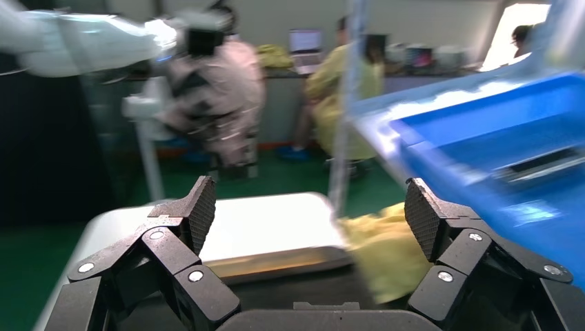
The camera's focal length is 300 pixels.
Can you estimate how wide the laptop at (305, 39) actually is? Roughly 0.9 ft
